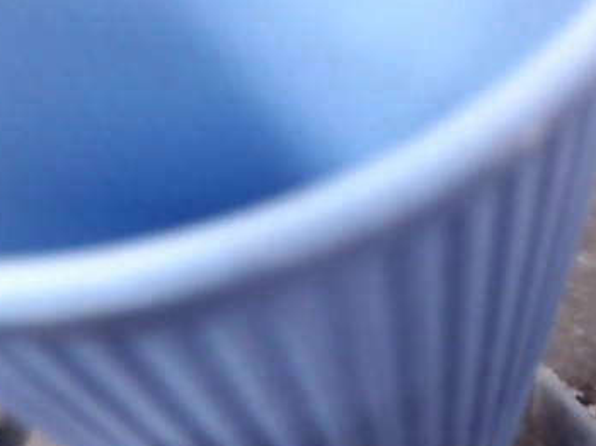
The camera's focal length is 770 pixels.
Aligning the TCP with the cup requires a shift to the left.
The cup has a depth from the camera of 13.2 centimetres.
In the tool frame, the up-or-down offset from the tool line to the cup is 4.2 centimetres up.
